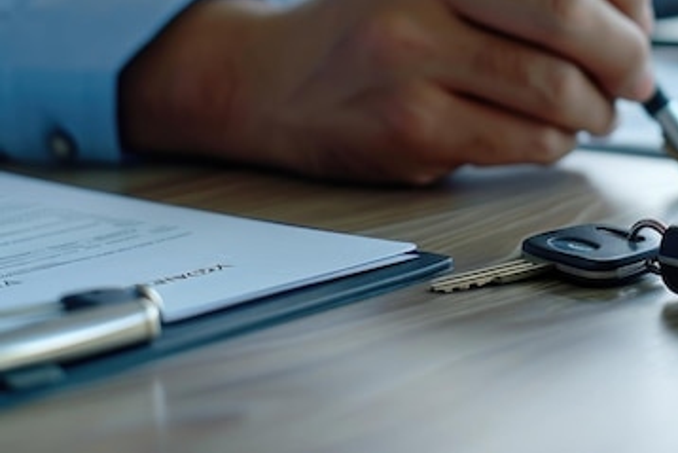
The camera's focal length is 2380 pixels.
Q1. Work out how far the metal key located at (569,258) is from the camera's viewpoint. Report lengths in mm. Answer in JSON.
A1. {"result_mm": 565}

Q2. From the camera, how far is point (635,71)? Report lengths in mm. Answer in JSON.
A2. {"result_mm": 669}

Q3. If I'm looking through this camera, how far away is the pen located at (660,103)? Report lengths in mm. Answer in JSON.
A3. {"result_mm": 682}

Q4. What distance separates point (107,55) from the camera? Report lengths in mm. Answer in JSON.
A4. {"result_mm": 716}

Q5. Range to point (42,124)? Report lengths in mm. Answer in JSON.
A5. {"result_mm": 717}

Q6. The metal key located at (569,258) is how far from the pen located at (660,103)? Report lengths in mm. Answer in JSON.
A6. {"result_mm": 125}

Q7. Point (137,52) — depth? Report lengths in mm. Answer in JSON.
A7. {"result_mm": 719}

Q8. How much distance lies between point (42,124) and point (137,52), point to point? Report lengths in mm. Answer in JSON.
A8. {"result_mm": 36}

